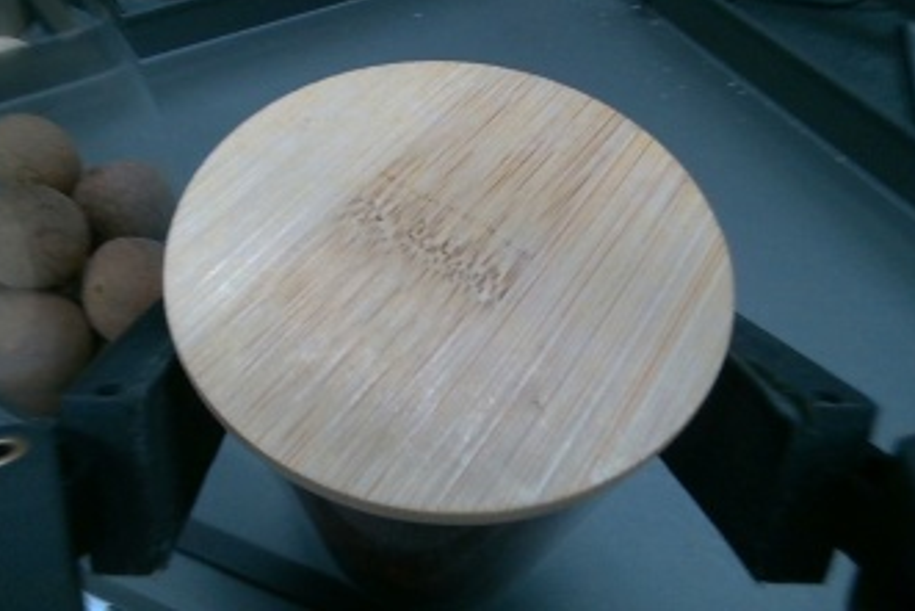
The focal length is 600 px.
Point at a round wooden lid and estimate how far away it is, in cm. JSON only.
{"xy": [449, 266], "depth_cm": 7.1}
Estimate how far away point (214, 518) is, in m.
0.14
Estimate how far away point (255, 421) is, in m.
0.05
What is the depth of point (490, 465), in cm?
4.9
